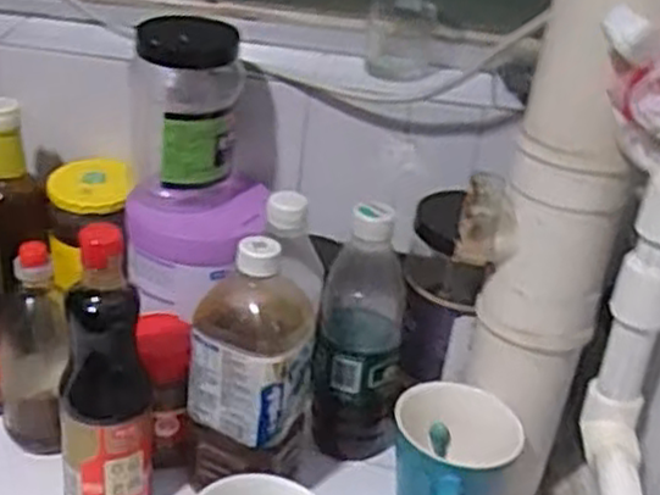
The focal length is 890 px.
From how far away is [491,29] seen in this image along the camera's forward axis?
829 millimetres

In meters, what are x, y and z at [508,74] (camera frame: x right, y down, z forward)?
(0.145, -0.144, 0.768)

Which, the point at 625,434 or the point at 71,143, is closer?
the point at 625,434

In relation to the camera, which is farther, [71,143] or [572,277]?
[71,143]

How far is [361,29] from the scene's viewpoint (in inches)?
31.65

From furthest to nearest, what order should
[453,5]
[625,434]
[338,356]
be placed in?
1. [453,5]
2. [338,356]
3. [625,434]

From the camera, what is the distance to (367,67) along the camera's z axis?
2.634ft

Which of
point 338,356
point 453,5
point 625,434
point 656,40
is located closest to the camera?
point 656,40

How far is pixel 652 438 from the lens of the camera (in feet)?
2.095

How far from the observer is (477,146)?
29.80 inches

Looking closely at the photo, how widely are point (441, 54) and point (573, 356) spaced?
0.290 m

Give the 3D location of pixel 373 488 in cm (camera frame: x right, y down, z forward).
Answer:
(3.4, 19.8, 75.0)

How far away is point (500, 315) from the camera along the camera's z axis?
666mm

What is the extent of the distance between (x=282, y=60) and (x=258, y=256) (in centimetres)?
27.3

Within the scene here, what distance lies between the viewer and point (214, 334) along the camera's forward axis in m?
0.636

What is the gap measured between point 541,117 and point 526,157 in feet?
0.092

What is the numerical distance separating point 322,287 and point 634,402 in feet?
0.775

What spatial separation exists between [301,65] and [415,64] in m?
0.102

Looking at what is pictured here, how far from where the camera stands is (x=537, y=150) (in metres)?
0.607

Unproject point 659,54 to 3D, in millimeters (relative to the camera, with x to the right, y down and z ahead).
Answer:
(180, -108, 525)

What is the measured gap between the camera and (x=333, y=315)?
29.30 inches

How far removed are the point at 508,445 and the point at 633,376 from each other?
9.4cm

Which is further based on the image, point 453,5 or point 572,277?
point 453,5
